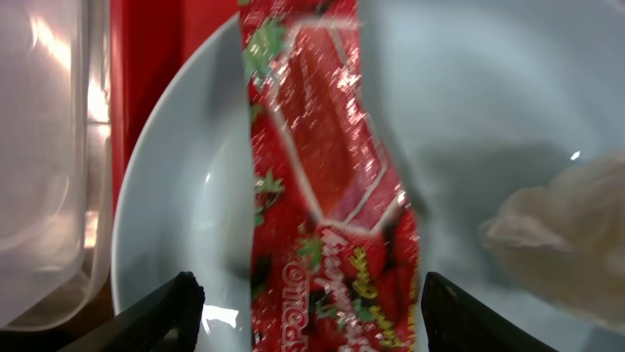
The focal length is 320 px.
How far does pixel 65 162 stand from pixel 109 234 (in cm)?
2.7

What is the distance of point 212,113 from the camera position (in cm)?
9.7

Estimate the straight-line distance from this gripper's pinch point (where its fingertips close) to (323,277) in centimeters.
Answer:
0.5

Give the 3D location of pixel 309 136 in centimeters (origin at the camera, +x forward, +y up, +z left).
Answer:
(8.8, 1.1, 0.1)

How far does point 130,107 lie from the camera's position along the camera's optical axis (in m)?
0.093

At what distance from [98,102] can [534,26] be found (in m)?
0.138

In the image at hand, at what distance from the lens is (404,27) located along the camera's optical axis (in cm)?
9.9

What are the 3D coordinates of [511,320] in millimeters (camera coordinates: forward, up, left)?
(116, -53, -73)

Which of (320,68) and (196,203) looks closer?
(320,68)

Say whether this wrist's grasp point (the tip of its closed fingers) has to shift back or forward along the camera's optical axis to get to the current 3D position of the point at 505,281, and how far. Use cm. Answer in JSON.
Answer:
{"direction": "forward", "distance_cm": 1.9}

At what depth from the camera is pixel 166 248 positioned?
0.336 ft

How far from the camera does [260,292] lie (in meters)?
0.099

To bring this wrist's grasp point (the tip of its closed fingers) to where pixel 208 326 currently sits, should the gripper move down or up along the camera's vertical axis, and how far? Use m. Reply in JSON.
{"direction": "down", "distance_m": 0.019}

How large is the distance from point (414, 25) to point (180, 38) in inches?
2.98

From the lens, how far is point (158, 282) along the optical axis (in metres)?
0.101

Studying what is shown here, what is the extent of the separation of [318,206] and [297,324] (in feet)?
0.127

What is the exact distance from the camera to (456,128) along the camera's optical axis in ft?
0.358

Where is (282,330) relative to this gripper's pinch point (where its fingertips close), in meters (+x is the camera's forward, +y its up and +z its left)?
(0.004, -0.015, 0.009)

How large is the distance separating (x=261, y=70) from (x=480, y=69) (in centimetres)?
7.2

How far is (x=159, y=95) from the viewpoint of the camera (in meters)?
0.099

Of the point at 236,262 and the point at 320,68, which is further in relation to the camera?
the point at 236,262

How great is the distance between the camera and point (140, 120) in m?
0.094

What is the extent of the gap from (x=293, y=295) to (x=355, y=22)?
8.1 cm

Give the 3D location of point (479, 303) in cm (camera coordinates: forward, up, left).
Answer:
(7.2, -2.9, -3.8)
